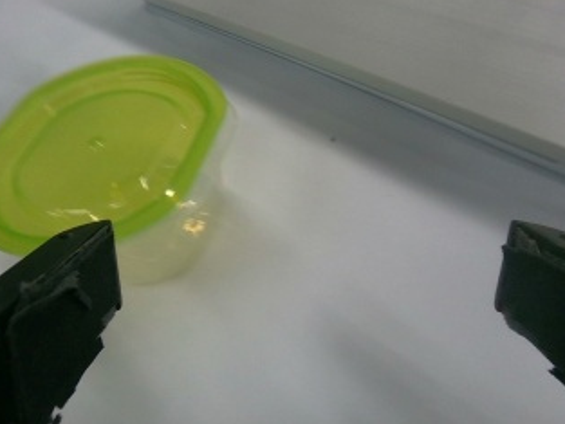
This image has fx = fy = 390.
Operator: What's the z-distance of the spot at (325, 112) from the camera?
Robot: 23.0 centimeters.
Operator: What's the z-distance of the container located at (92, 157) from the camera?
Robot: 15.4 centimeters.
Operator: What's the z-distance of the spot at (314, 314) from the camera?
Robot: 16.5 centimeters.
